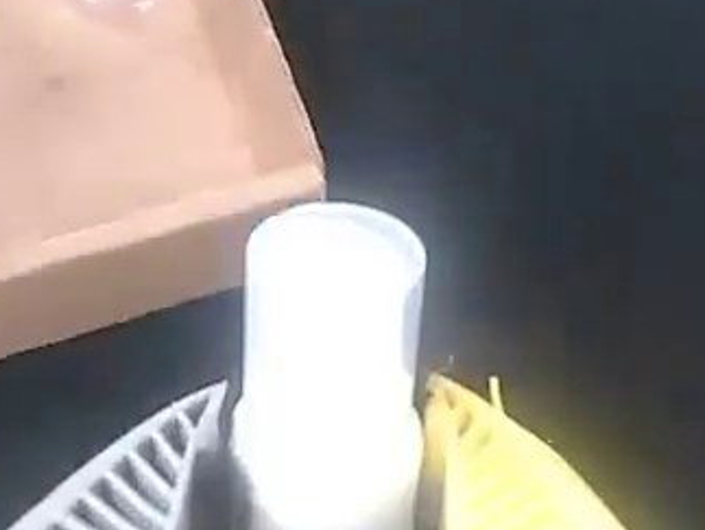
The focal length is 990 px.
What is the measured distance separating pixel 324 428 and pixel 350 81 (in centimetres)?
24.0

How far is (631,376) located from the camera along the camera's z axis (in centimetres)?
29.8

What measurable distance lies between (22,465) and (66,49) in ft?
0.465

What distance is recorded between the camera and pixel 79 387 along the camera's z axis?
0.280 metres

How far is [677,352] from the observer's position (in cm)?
30.4

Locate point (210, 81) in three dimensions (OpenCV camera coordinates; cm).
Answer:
(-4.7, -6.1, 33.2)

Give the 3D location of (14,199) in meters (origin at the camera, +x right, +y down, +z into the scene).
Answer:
(-0.104, -0.020, 0.306)

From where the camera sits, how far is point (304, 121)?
27.7 cm

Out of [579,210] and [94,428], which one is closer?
[94,428]

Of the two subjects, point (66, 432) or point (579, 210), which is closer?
point (66, 432)

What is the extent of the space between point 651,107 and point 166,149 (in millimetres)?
167

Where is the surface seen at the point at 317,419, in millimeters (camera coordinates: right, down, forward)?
(-4, 18, 113)

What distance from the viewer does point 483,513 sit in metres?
0.108

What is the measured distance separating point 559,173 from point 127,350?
0.151m

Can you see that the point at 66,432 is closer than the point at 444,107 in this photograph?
Yes

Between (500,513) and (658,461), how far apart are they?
0.196 metres

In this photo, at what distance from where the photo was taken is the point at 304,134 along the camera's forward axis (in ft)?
0.905

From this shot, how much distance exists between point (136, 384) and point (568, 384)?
127mm

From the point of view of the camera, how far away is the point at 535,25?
1.173 ft

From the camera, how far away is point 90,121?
0.322 meters

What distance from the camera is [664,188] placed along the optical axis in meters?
0.330
